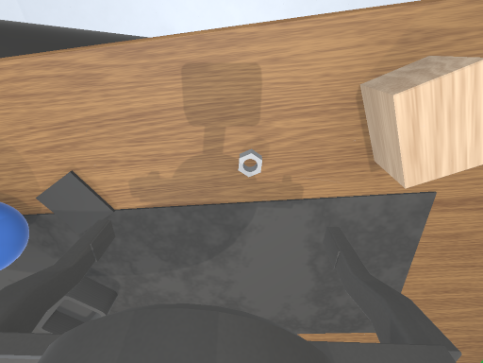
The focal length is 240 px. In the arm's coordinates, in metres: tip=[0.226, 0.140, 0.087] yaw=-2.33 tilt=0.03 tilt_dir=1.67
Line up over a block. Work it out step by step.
Block: pixel (426, 118)
Where the gripper would land: (232, 152)
Error right in the picture ≈ 0.118 m
Error up in the picture ≈ 0.046 m
Picture right, in the arm's axes = (cos(yaw), sin(yaw)) = (cos(-2.33), sin(-2.33)) = (-0.688, -0.725)
Picture up, in the arm's axes = (-sin(yaw), cos(yaw)) = (0.725, -0.688)
Move = error right · picture right + error up · picture up = 0.118 · (-0.688, -0.725) + 0.046 · (0.725, -0.688) = (-0.048, -0.117) m
Target = tip + move = (0.226, 0.140) + (-0.048, -0.117) = (0.178, 0.023) m
Length of the move = √((-0.048)² + (-0.117)²) = 0.126 m
Lined up before moving (within 0.02 m)? 0.126 ≥ 0.02, so no
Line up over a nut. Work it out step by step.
Nut: pixel (250, 169)
Where the gripper would land: (232, 152)
Error right in the picture ≈ 0.017 m
Error up in the picture ≈ -0.013 m
Picture right, in the arm's axes = (cos(yaw), sin(yaw)) = (cos(-2.33), sin(-2.33)) = (-0.688, -0.725)
Picture up, in the arm's axes = (-sin(yaw), cos(yaw)) = (0.725, -0.688)
Move = error right · picture right + error up · picture up = 0.017 · (-0.688, -0.725) + (-0.013) · (0.725, -0.688) = (-0.021, -0.003) m
Target = tip + move = (0.226, 0.140) + (-0.021, -0.003) = (0.205, 0.137) m
Length of the move = √((-0.021)² + (-0.003)²) = 0.021 m
Lined up before moving (within 0.02 m)? 0.021 ≥ 0.02, so no
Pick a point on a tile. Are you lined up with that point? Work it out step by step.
Tile: pixel (75, 202)
Where the gripper would land: (232, 152)
Error right in the picture ≈ -0.151 m
Error up in the picture ≈ -0.055 m
Picture right, in the arm's axes = (cos(yaw), sin(yaw)) = (cos(-2.33), sin(-2.33)) = (-0.688, -0.725)
Picture up, in the arm's axes = (-sin(yaw), cos(yaw)) = (0.725, -0.688)
Move = error right · picture right + error up · picture up = -0.151 · (-0.688, -0.725) + (-0.055) · (0.725, -0.688) = (0.064, 0.147) m
Target = tip + move = (0.226, 0.140) + (0.064, 0.147) = (0.290, 0.287) m
Length of the move = √(0.064² + 0.147²) = 0.160 m
Lined up (within 0.02 m)? 0.160 ≥ 0.02, so no
